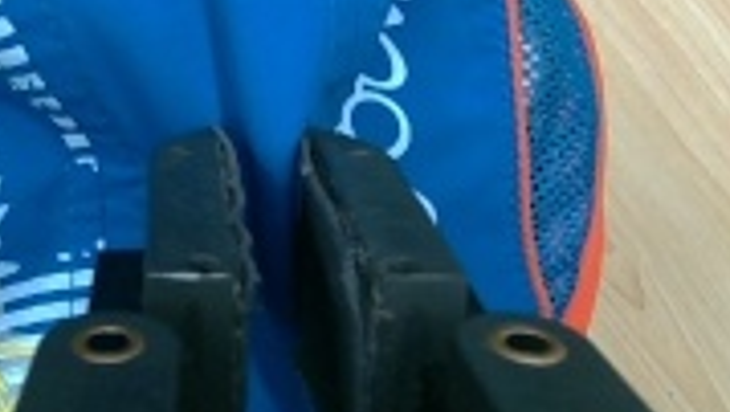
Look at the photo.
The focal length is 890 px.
Query: Compute the norm of the vector from the spot at pixel (87,112) to the spot at pixel (593,324).
A: 12.1 inches
B: 16.9 inches
Result: A
Query: How far does the camera sit from the spot at pixel (152,91)?
A: 4.5 inches
B: 2.2 inches
C: 1.1 inches
Result: A
Query: Which is further off, the spot at pixel (87,112) or the spot at pixel (699,242)?
A: the spot at pixel (699,242)
B: the spot at pixel (87,112)
Result: A
Query: Can you tell how far the spot at pixel (626,332) is from the camera?
A: 15.3 inches
B: 156.8 inches
C: 72.3 inches
D: 33.3 inches
Result: A
Query: depth from camera for the spot at pixel (593,324)
A: 7.6 inches
B: 3.8 inches
C: 15.3 inches
Result: C
Query: Give me the depth of the spot at pixel (715,279).
A: 16.1 inches
B: 8.0 inches
C: 3.9 inches
Result: A
Query: What distance separates the spot at pixel (703,324) from the camera?
A: 9.1 inches
B: 15.7 inches
C: 3.0 inches
D: 5.3 inches
Result: B
